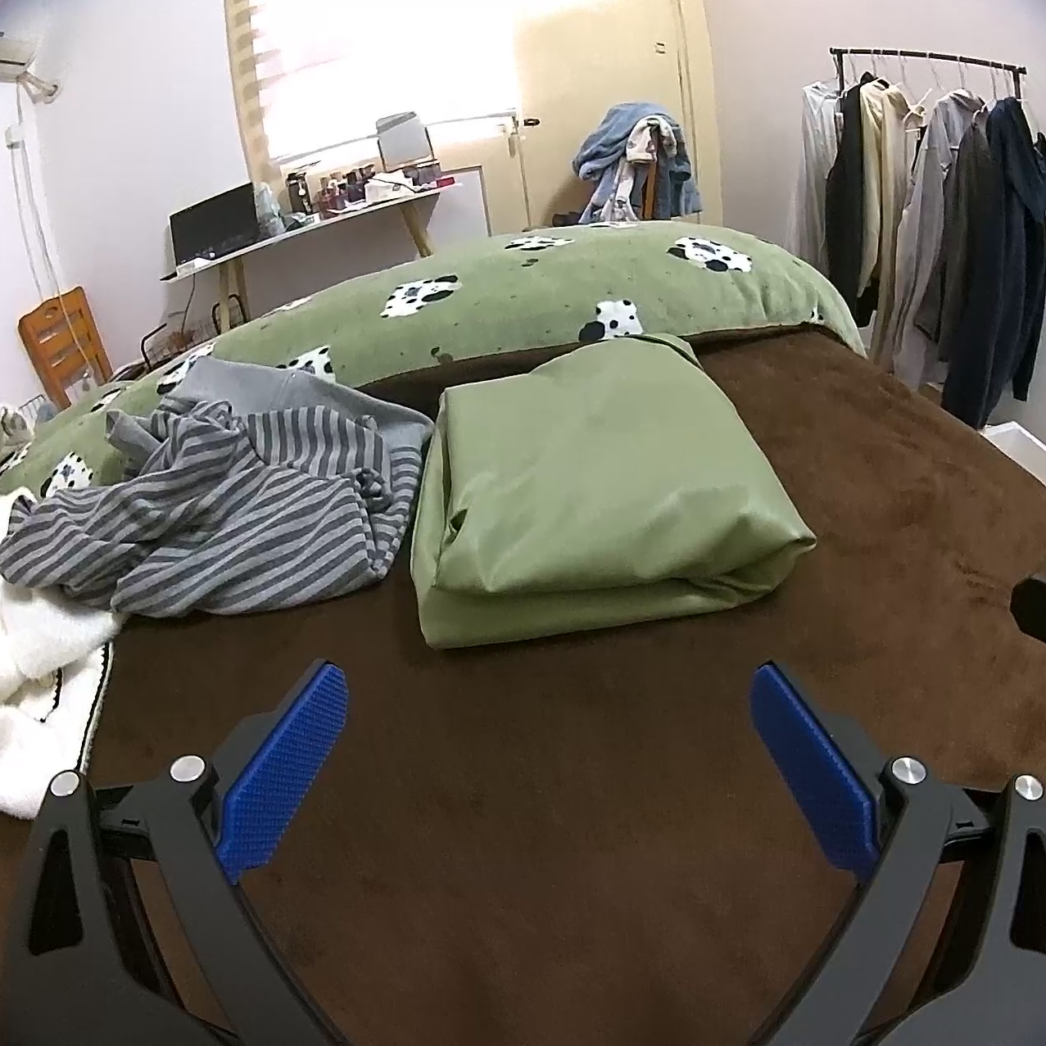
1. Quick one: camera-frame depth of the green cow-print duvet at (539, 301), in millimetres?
It's about 568 mm away.
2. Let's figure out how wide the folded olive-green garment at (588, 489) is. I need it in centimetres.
Around 27.1 cm, I'd say.
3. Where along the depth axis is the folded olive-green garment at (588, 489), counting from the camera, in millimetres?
344 mm or so.
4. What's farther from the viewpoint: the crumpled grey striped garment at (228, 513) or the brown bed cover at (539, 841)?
The crumpled grey striped garment is more distant.
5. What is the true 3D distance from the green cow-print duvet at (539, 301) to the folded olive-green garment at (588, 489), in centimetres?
Approximately 33.5 cm.
